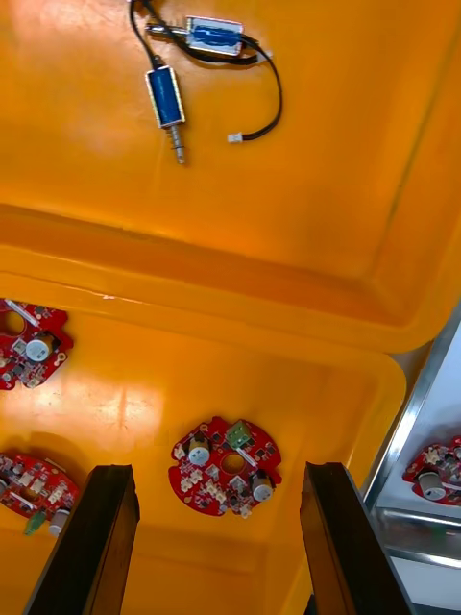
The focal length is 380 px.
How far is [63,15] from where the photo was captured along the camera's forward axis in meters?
0.210

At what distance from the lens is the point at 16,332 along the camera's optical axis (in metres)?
0.277

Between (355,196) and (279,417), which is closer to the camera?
(355,196)

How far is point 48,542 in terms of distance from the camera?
1.146 ft

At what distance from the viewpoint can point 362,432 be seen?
0.224m

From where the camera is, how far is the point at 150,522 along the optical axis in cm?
34.1

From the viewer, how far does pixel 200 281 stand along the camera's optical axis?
201 millimetres

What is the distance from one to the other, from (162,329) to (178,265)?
0.126 feet

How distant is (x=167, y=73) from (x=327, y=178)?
112mm

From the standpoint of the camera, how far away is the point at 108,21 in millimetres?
211

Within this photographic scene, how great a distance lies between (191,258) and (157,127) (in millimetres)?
82

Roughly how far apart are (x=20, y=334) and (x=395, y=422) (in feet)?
0.923

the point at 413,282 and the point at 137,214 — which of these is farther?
the point at 137,214

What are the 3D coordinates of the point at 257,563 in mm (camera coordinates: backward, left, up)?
(-351, -34, -249)

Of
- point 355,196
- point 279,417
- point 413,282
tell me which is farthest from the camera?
point 279,417

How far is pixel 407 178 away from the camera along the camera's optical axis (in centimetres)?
23.4

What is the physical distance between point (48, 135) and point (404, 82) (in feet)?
0.708

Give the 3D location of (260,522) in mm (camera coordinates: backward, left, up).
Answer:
(-337, -35, -201)

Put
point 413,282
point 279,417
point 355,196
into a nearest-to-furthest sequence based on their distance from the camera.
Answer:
1. point 413,282
2. point 355,196
3. point 279,417

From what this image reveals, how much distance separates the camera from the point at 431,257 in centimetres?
19.5

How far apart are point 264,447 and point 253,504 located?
56 mm

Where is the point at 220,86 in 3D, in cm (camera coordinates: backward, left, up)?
(-22.0, 0.1, 12.4)

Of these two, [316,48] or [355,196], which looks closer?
[316,48]
